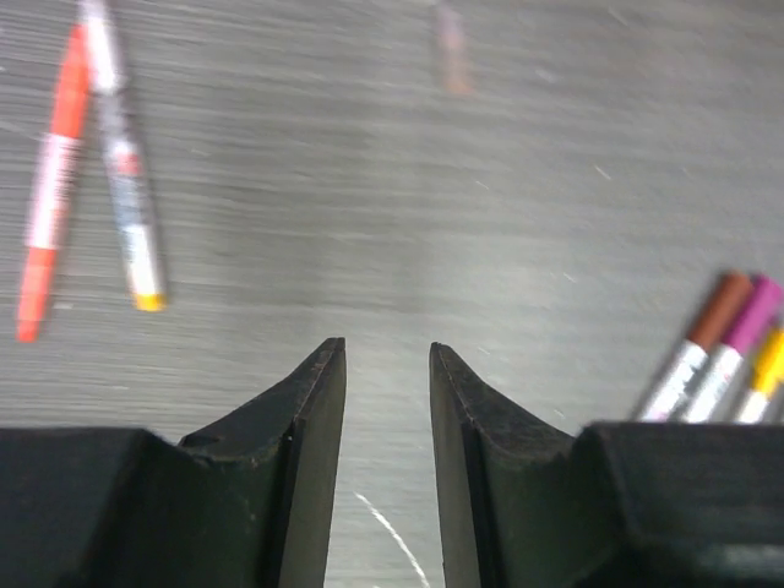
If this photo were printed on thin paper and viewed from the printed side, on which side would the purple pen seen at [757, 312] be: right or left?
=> right
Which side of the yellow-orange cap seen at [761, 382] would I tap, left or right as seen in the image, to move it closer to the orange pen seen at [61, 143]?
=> right
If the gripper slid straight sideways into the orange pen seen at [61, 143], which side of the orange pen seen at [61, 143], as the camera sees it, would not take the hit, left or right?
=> left
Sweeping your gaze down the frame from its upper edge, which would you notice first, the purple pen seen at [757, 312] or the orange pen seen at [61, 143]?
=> the orange pen
